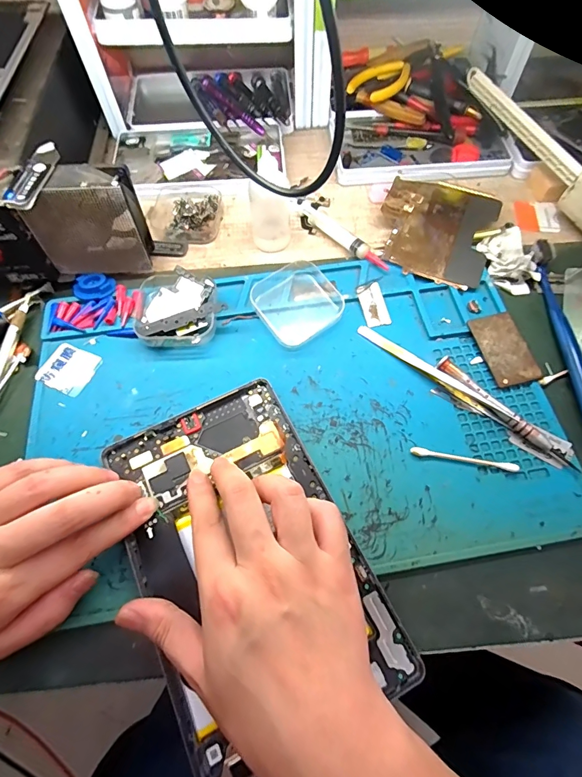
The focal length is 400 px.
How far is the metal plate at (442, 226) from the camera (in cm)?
36.3
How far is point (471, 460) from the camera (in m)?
0.273
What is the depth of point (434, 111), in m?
0.411
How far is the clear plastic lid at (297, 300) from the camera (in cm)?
33.4
